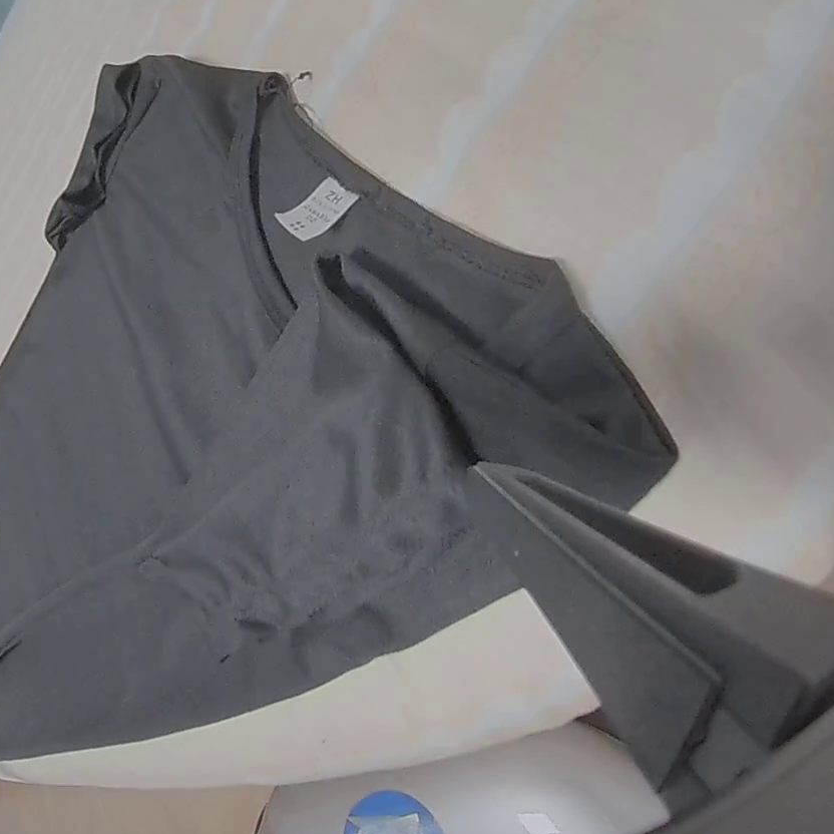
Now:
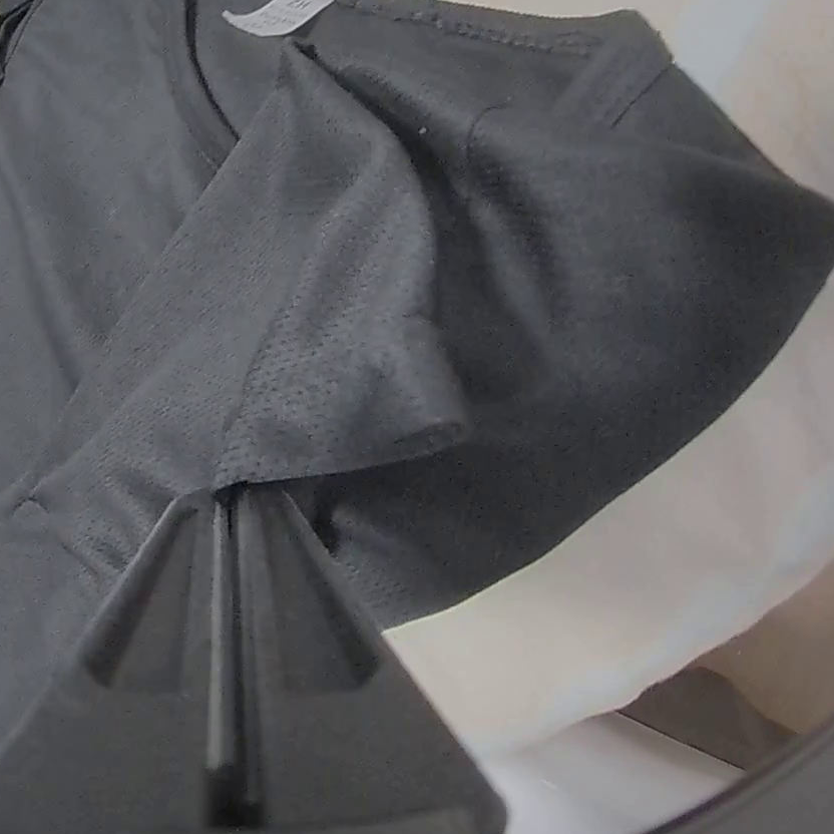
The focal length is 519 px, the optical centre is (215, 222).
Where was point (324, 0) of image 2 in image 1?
[352, 196]
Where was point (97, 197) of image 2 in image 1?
[192, 330]
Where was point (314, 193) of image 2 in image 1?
[339, 370]
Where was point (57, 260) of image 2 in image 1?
[165, 375]
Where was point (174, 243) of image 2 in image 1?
[248, 390]
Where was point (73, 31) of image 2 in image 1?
[161, 170]
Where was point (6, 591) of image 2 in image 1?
[134, 618]
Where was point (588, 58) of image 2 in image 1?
[528, 292]
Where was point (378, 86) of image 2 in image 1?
[381, 298]
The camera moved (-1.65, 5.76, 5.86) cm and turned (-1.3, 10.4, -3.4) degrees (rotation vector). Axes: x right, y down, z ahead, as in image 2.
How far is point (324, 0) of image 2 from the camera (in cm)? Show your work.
Same point in image 1: (352, 196)
Lens distortion: too large to triangulate
Depth by eye ≈ 15.6 cm
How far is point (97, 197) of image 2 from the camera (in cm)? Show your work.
Same point in image 1: (192, 330)
Lens distortion: small
Without the rotation = (192, 330) rotated by (1.3, -10.4, 3.4) degrees = (90, 316)
Disparity in y = 316 − 197 = 119 px
Pixels from centre = 316 − 222 = 94 px
Depth = (focal length × move down − pixels from centre × move ahead) ÷ disparity = (519 × 5.76 − 94 × 5.86) ÷ 119 = (2989.44 − 550.84) ÷ 119 = 2438.6 ÷ 119 = 20.5 cm
